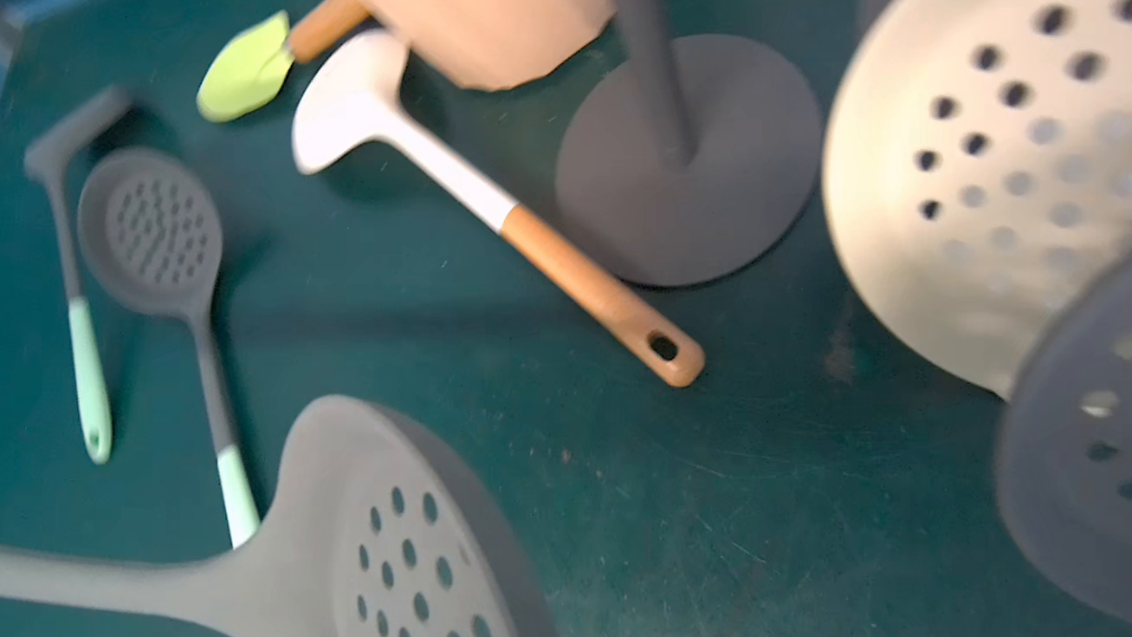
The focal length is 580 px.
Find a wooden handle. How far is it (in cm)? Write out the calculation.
Position in the image: (636, 323)
Edge pixels: (507, 215), (696, 375)
Apparent size = sqrt((696 - 507)^2 + (375 - 215)^2) = 248 px
Physical size: about 12.3 cm
Depth = focal length * physical size / apparent size = 580 * 12.3 / 248 = 28.8 cm
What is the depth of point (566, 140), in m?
0.340
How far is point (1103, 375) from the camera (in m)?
0.115
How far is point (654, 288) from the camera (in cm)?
30.3
